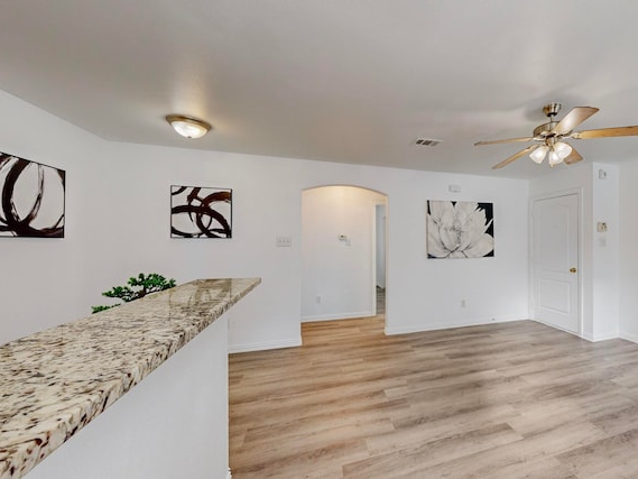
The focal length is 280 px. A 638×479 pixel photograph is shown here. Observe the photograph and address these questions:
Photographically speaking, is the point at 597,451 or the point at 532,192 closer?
the point at 597,451

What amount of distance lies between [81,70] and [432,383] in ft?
11.5

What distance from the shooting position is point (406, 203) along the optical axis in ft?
12.8

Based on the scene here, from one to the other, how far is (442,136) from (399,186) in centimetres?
128

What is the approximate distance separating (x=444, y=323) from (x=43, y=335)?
14.1 ft

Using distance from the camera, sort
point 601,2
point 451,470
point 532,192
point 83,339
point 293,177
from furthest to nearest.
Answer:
point 532,192
point 293,177
point 451,470
point 601,2
point 83,339

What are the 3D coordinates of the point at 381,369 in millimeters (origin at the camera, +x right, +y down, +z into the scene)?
(650, 1323, 2830)

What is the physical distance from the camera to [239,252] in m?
3.37

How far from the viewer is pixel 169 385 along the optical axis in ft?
3.06

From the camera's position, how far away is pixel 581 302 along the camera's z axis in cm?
350

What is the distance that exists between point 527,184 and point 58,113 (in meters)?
5.74

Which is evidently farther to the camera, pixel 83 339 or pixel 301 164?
pixel 301 164

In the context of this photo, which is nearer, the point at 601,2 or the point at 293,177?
the point at 601,2

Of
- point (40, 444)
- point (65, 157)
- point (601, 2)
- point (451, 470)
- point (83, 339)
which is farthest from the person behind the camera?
point (65, 157)

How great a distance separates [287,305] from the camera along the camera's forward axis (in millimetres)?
3506

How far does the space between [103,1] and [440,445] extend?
2.98 m

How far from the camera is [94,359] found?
55cm

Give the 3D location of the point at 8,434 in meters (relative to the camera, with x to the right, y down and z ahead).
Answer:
(-0.35, 0.22, 0.34)

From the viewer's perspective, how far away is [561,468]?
1568mm

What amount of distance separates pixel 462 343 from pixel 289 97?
3369 mm

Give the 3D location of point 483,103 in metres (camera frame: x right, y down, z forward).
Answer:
(1.21, -0.98, 1.98)

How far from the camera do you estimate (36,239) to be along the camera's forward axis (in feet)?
7.60

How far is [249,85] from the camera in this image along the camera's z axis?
1.88 metres
